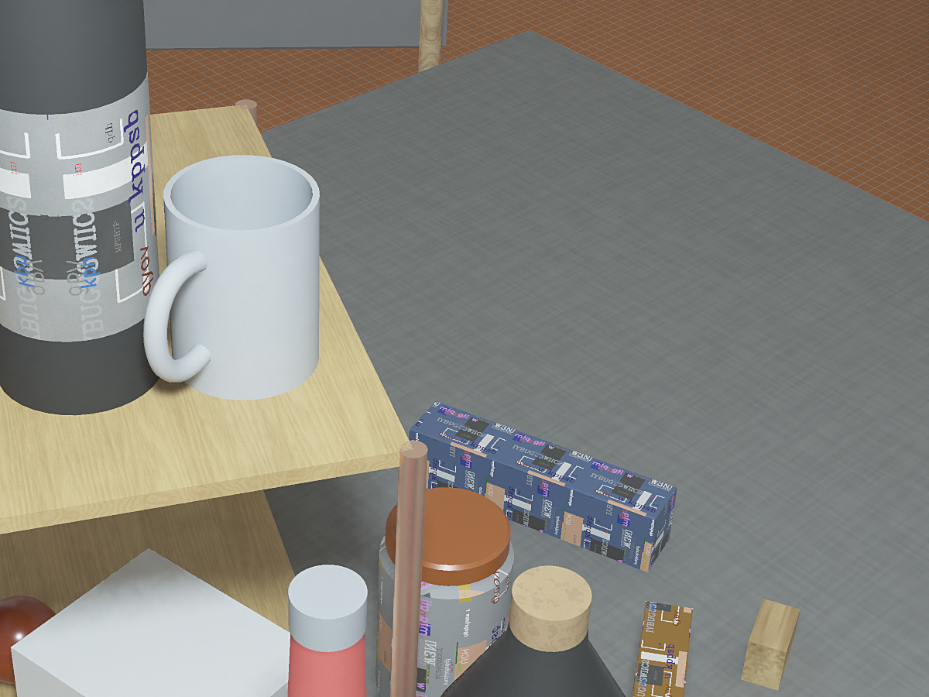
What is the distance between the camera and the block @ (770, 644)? About 41.5 inches from the camera.
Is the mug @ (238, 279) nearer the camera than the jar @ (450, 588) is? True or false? True
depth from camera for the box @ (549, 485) Roughly 45.2 inches from the viewpoint.
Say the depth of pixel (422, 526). It's 32.0 inches away.
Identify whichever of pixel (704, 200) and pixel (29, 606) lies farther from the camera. pixel (704, 200)
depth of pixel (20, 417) I'd say 31.3 inches.
